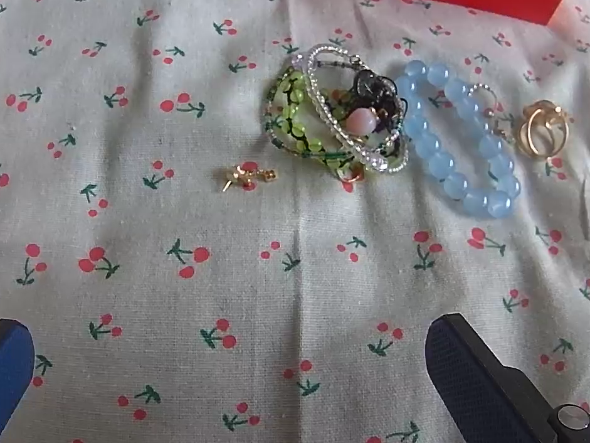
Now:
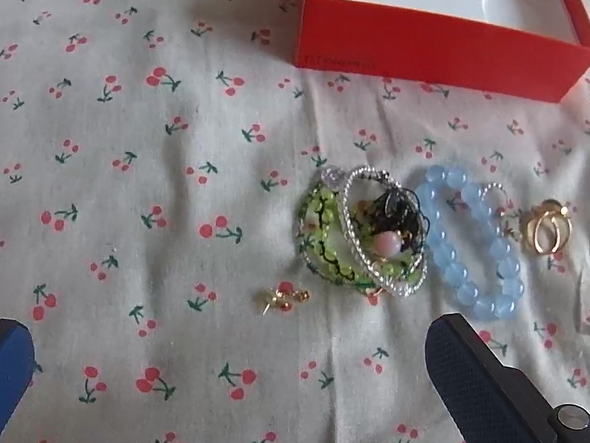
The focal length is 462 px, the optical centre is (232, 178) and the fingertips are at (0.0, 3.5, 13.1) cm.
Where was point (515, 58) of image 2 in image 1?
out of view
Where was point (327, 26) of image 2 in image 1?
out of view
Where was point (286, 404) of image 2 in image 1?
[242, 286]
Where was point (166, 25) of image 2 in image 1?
out of view
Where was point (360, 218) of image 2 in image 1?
[334, 105]
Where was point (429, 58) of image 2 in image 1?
out of view
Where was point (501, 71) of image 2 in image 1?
out of view
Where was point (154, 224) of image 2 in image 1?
[116, 103]
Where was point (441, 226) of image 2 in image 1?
[423, 117]
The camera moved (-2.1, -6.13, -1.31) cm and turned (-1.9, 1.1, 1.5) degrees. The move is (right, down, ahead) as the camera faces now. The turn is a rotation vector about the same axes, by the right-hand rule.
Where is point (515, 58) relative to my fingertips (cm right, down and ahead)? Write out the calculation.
In image 1: out of view, so can't triangulate
Estimated depth ≈ 21.6 cm
Right of the camera ≈ 15.7 cm
Down from the camera ≈ -6.7 cm
From the fingertips = (right, down, depth) − fingertips = (15.7, -6.7, 21.6) − (0.0, 3.5, 13.1) = (15.7, -10.2, 8.5) cm
Between the fingers? no
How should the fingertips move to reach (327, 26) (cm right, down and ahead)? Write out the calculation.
In image 1: out of view, so can't triangulate
Estimated depth ≈ 22.2 cm
Right of the camera ≈ 4.8 cm
Down from the camera ≈ -7.7 cm
From the fingertips = (right, down, depth) − fingertips = (4.8, -7.7, 22.2) − (0.0, 3.5, 13.1) = (4.8, -11.2, 9.1) cm
Between the fingers? no
